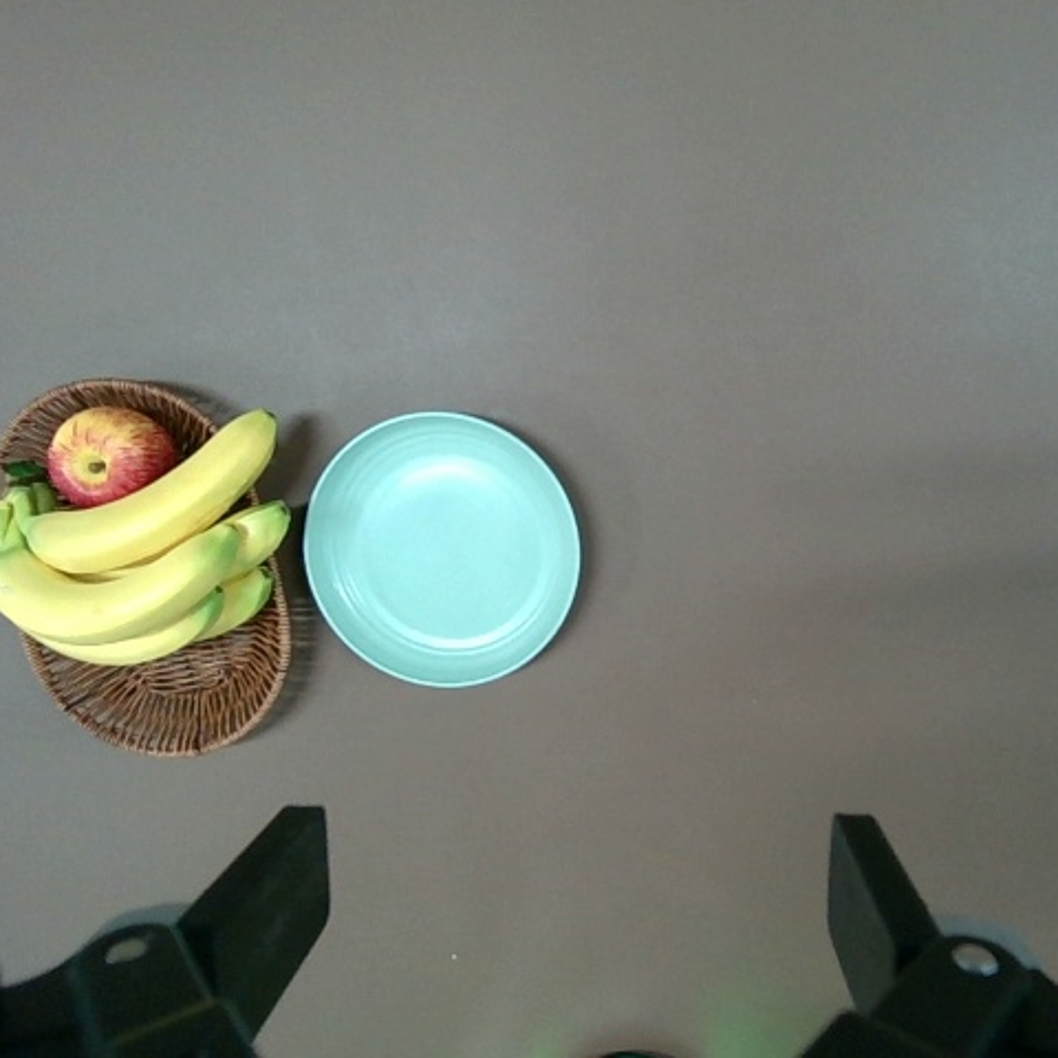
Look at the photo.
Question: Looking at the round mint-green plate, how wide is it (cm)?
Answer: 19.9

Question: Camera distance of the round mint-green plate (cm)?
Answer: 62.5

